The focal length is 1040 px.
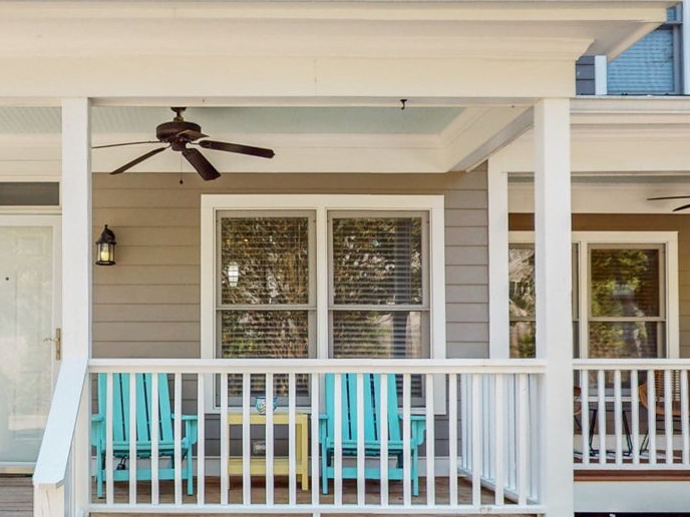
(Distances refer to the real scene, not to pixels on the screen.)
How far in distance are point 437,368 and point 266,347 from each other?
279 cm

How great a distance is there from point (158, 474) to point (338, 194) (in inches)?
117

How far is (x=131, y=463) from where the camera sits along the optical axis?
5.36m

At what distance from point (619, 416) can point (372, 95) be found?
338 centimetres

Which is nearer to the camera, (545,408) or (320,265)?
(545,408)

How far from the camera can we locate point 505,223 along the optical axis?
730 centimetres

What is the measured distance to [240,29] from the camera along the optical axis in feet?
17.2

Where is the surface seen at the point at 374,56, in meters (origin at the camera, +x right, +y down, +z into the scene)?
(0.13, -1.05, 5.44)

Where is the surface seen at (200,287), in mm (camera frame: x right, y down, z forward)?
(-1118, 216, 7846)

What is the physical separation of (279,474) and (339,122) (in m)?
2.38

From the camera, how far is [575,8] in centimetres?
521

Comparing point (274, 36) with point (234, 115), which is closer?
point (274, 36)

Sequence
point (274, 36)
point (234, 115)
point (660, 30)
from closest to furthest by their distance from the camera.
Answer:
point (274, 36) → point (234, 115) → point (660, 30)

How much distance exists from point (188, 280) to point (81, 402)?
2948mm

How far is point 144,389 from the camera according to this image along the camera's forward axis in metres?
7.02

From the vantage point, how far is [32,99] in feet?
17.1

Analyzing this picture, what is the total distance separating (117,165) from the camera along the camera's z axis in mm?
7456

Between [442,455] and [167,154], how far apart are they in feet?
9.69

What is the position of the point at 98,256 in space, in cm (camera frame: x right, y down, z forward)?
(-186, -1, 764)

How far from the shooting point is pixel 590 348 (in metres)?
9.89

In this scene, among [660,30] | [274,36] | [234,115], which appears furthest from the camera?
[660,30]

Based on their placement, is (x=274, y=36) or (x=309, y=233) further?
(x=309, y=233)

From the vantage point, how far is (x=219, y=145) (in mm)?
6201
